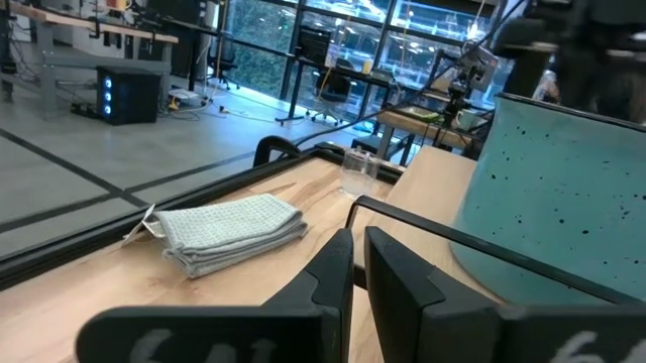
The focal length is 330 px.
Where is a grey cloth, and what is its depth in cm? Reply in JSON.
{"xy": [225, 232], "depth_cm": 38.6}
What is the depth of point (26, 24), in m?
2.872
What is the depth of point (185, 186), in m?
2.331
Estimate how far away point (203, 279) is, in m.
0.339
